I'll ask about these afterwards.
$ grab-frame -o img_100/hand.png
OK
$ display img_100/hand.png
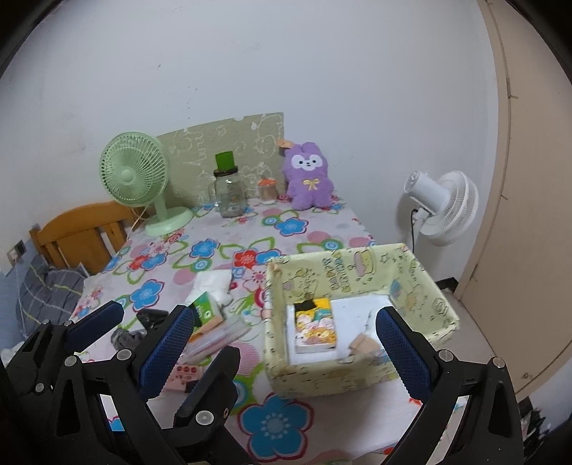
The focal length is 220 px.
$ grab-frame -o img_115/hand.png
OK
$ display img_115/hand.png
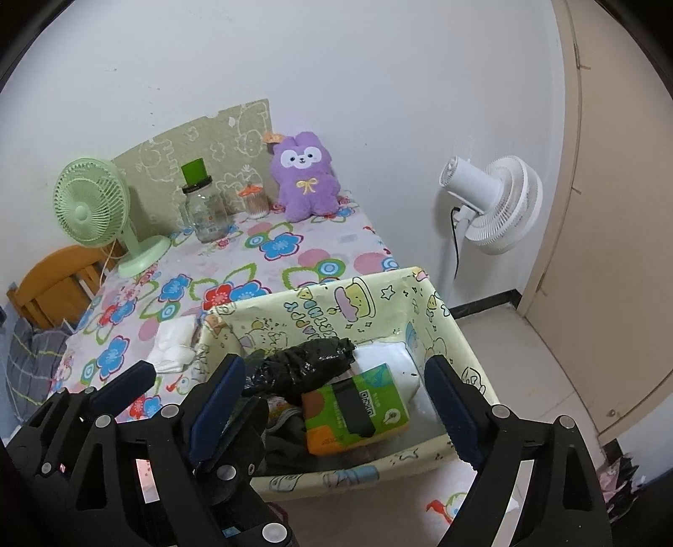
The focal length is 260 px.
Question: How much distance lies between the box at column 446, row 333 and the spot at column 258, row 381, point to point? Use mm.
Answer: 142mm

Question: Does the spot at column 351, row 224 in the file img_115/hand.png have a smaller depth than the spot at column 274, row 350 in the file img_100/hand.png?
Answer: No

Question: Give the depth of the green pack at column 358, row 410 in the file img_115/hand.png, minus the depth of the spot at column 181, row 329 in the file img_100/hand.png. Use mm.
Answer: 74mm

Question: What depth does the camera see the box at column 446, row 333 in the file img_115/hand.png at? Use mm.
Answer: 173mm

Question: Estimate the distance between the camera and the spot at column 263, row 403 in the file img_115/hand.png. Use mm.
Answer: 105mm

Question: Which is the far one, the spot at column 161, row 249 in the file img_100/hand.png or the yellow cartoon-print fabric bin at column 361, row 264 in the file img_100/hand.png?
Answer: The spot at column 161, row 249 in the file img_100/hand.png

